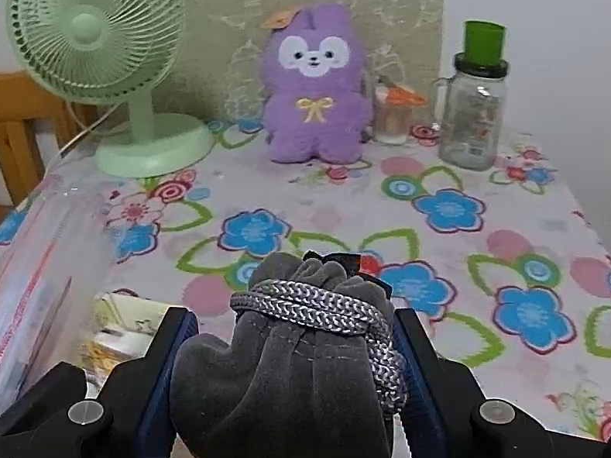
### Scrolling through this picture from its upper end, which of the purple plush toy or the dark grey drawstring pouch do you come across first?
the purple plush toy

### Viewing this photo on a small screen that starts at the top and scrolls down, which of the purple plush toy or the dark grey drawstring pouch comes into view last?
the dark grey drawstring pouch

